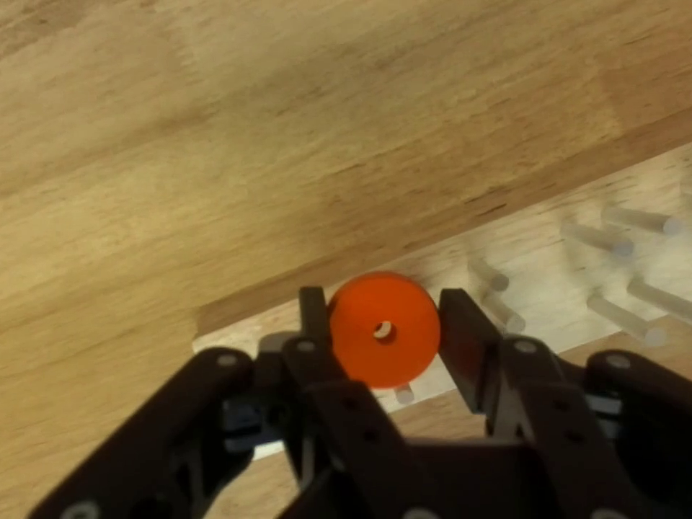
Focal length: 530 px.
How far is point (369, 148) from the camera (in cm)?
19.3
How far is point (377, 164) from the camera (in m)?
0.194
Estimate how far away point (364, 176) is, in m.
0.195
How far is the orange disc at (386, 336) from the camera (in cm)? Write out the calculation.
Real span ≈ 3.6 cm
Endpoints: (376, 272), (394, 386)
Span in the image = √((394 − 376)² + (386 − 272)²) = 115 px
Depth = focal length × real span / span in the image = 530 × 3.6 / 115 = 16.6 cm
